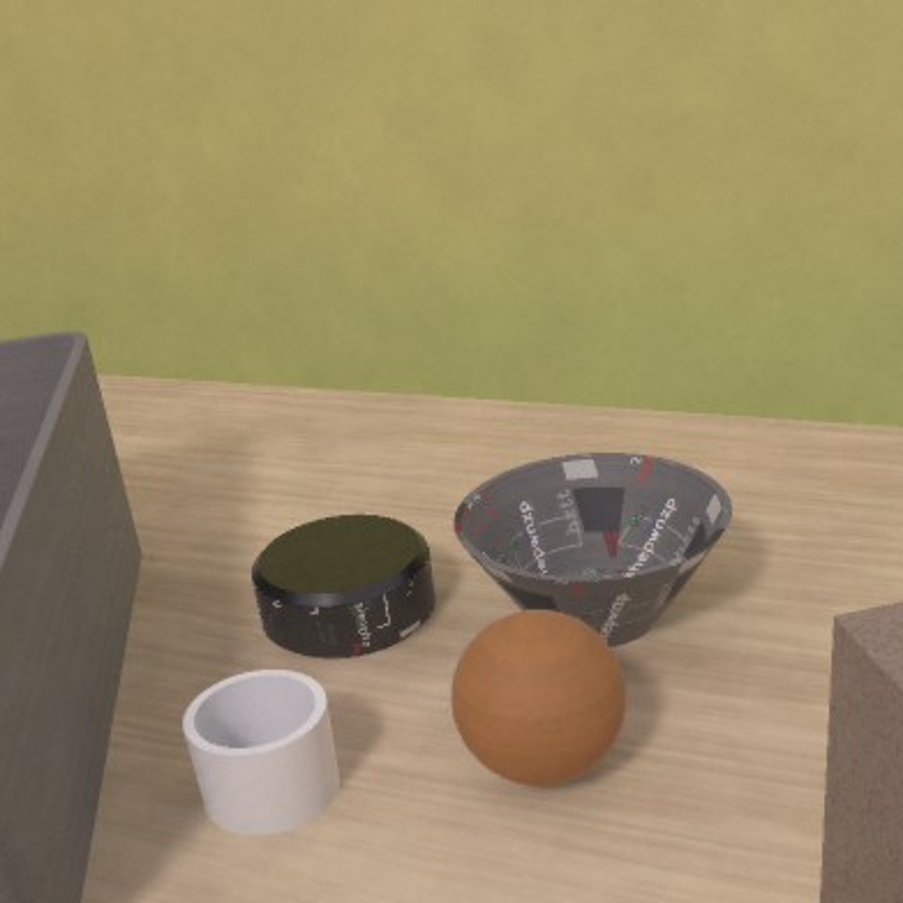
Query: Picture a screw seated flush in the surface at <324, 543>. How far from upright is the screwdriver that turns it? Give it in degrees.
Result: 0
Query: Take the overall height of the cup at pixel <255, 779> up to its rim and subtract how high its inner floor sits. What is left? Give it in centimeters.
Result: 3.6
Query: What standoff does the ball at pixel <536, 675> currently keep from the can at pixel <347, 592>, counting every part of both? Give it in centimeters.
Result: 8.0
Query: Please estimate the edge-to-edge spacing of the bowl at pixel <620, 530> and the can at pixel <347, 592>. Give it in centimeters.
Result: 2.5
